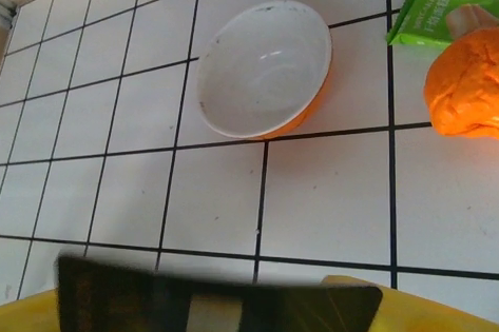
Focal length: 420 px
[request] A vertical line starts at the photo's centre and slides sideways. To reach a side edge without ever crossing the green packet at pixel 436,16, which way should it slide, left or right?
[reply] left
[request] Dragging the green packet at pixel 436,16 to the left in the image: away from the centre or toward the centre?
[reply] toward the centre
